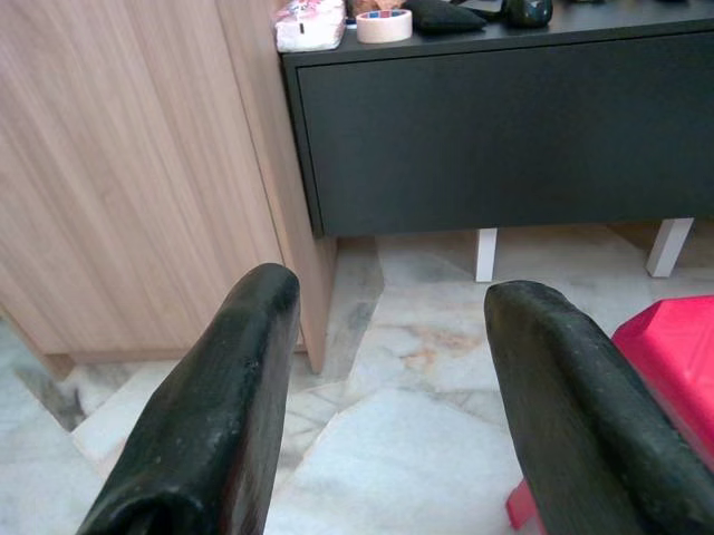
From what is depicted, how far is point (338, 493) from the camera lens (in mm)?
721

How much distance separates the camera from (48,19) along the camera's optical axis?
52.9 cm

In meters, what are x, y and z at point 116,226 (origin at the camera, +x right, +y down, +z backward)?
(-0.391, -0.060, -0.713)

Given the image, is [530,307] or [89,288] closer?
[530,307]

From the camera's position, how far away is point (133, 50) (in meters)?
0.547

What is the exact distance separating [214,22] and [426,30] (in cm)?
36.9

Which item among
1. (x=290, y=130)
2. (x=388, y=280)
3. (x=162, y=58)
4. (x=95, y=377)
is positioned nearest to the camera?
(x=162, y=58)

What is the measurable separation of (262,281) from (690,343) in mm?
380

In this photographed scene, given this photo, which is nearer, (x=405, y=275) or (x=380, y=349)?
(x=380, y=349)

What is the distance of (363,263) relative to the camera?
1.188 metres

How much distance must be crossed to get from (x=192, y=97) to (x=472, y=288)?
0.738m

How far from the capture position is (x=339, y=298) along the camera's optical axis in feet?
3.569

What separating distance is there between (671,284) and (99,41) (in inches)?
45.84

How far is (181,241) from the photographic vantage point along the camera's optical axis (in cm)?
72.5

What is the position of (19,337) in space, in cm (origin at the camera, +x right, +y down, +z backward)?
(-66.8, 14.1, -87.0)

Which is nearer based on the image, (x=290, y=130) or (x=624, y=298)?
(x=290, y=130)

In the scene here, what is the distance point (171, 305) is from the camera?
0.813 m

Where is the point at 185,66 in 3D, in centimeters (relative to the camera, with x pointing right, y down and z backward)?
(-21.9, -24.6, -55.6)

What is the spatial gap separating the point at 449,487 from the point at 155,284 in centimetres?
59.4

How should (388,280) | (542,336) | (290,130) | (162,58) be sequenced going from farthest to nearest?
(388,280) → (290,130) → (162,58) → (542,336)

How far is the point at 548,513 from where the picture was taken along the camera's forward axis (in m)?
0.078

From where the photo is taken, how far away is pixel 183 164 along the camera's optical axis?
0.640m

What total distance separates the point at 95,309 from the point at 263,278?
0.872 meters
